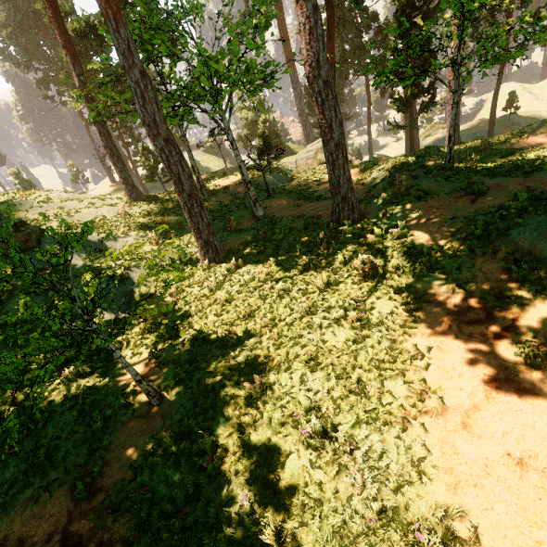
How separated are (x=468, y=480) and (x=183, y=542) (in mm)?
4774

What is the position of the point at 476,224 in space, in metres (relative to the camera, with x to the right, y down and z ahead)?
(6.59, -1.57, 9.89)

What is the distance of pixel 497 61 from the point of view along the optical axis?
34.0ft

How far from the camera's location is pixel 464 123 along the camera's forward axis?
70.0 metres

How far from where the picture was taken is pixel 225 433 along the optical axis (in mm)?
6376

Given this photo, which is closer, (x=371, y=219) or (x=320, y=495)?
(x=320, y=495)

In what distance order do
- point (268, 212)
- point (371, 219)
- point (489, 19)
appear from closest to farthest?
point (371, 219) → point (268, 212) → point (489, 19)

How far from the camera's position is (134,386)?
27.6 feet

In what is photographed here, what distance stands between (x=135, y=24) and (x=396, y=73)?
24.5 m

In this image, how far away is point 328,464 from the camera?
17.5 feet

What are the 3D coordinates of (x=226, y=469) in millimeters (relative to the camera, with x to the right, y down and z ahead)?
(-934, 3889, 5742)

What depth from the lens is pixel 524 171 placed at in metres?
12.4

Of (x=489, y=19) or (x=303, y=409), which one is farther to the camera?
(x=489, y=19)

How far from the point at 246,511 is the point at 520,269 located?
829cm

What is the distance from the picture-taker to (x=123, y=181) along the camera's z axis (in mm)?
22379

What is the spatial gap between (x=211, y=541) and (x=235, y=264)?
9.46 m

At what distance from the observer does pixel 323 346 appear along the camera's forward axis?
25.6 ft

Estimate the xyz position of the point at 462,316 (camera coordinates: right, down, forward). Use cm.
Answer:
(455, 105, 724)

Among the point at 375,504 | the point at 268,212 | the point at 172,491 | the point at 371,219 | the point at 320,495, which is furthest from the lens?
the point at 268,212

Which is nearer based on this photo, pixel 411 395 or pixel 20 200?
pixel 411 395

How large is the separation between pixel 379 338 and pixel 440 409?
6.82 feet

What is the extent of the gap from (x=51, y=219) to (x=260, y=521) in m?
19.7

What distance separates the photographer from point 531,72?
80600 mm
